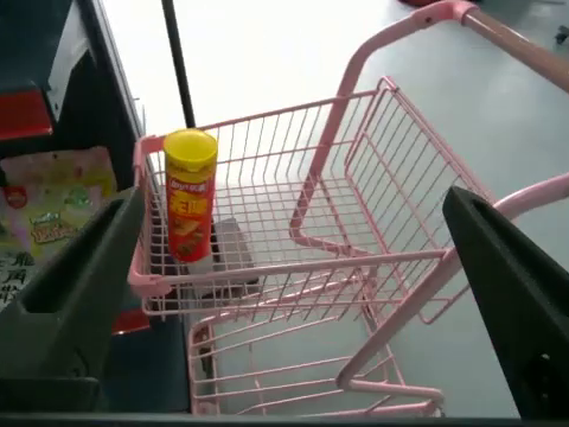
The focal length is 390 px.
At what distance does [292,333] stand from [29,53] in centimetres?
99.0

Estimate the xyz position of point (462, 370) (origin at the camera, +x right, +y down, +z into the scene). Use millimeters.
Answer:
(521, 463, 1171)

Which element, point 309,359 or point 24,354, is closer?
point 24,354

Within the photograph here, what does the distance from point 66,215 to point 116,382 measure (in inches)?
22.28

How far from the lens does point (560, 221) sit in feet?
5.346

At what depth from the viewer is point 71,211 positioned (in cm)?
58.7

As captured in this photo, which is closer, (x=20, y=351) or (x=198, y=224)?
(x=20, y=351)

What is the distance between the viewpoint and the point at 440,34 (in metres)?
2.850

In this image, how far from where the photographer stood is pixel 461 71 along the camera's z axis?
2513mm

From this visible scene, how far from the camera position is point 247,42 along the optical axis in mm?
2718

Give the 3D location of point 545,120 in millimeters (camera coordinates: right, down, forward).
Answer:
(1415, -507, 2191)

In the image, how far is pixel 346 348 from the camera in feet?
3.832

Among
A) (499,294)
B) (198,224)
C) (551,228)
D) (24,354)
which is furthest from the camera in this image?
(551,228)

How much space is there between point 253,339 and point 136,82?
1.766m

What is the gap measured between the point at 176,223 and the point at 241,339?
716 millimetres

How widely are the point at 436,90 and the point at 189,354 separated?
2.090 m

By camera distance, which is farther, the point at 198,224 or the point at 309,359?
the point at 309,359

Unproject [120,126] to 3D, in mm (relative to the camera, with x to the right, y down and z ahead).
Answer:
(-302, -159, 690)

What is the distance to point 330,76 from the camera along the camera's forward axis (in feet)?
8.192

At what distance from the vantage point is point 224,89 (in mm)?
2352

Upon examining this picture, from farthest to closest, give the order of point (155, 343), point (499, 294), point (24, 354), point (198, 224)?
point (155, 343) → point (198, 224) → point (499, 294) → point (24, 354)

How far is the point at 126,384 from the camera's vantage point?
95.1cm

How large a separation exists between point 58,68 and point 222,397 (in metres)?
0.848
